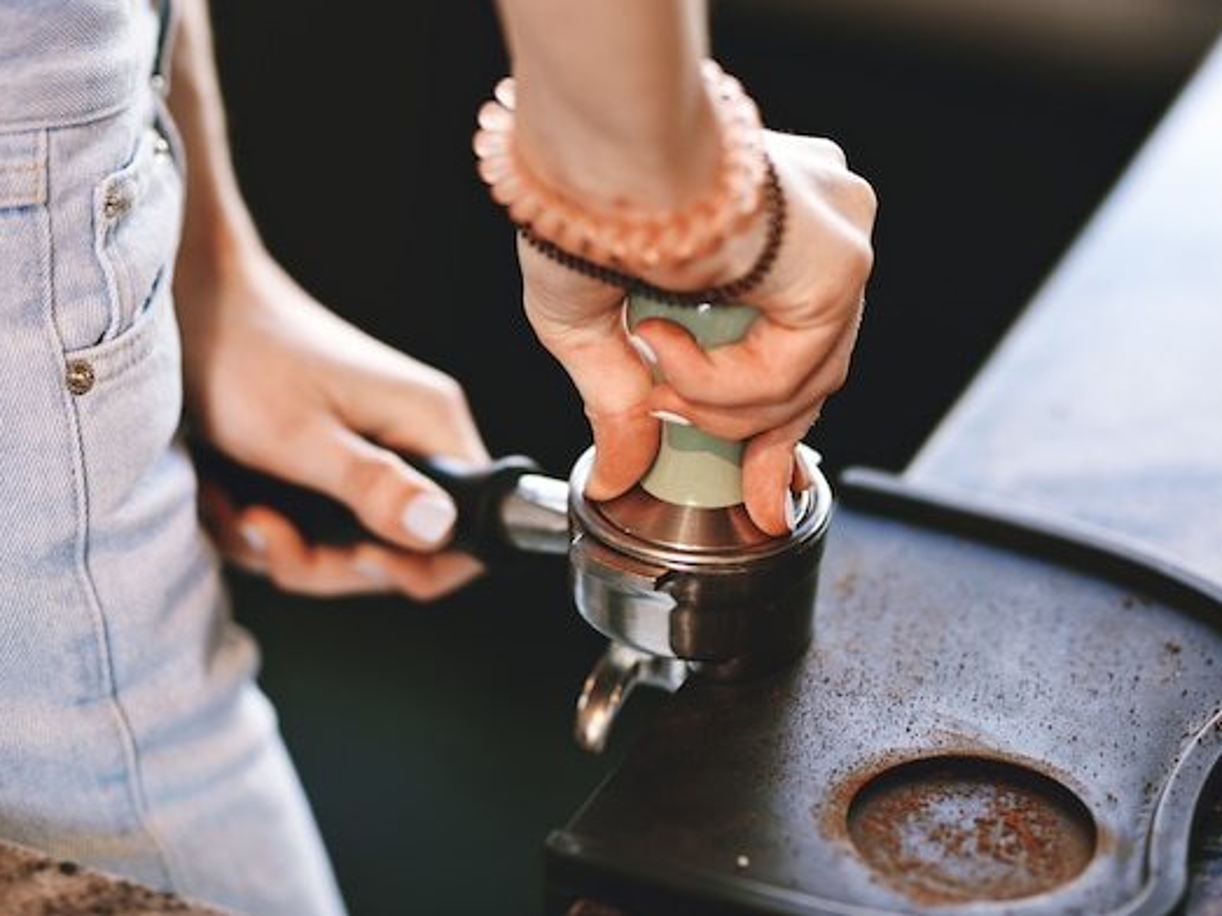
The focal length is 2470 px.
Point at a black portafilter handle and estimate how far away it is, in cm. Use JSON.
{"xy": [346, 529], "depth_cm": 84.0}
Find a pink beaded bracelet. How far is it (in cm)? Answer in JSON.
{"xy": [632, 223], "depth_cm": 58.2}
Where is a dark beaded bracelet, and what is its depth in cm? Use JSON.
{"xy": [683, 295], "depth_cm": 60.8}
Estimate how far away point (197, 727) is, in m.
0.78
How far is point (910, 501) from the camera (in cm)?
78.6
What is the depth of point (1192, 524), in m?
0.83
